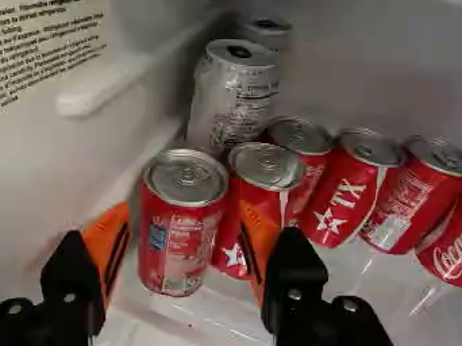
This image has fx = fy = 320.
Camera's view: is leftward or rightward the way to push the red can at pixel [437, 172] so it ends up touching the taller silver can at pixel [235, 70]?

leftward

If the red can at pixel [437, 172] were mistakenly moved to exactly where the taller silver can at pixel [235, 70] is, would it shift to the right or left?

left

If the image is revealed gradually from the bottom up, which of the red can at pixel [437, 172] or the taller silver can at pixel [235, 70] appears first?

the red can

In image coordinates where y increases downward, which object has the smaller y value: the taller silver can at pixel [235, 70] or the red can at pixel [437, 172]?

the taller silver can

